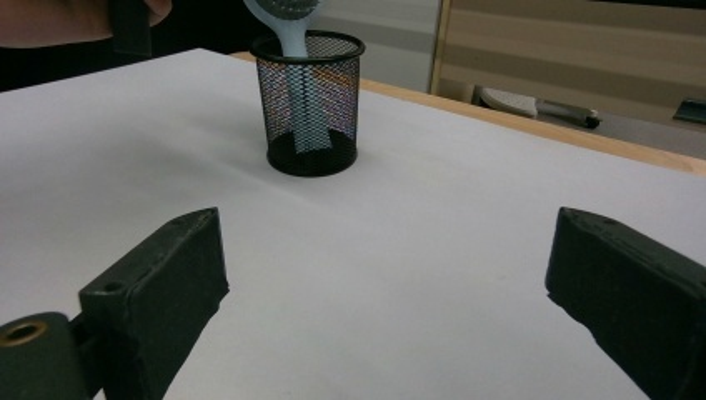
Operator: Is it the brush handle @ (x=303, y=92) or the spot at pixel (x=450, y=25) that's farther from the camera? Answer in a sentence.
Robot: Of the pair the brush handle @ (x=303, y=92) and the spot at pixel (x=450, y=25), the one farther out is the spot at pixel (x=450, y=25).
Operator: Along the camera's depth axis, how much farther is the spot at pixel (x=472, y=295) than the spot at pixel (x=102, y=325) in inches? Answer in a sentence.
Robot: Along the optical axis, the spot at pixel (x=472, y=295) is offset behind the spot at pixel (x=102, y=325) by 6 inches.
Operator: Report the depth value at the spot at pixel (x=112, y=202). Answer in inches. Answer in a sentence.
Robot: From the look of it, the spot at pixel (x=112, y=202) is 11 inches from the camera.
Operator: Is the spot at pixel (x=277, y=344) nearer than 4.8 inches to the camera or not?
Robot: No
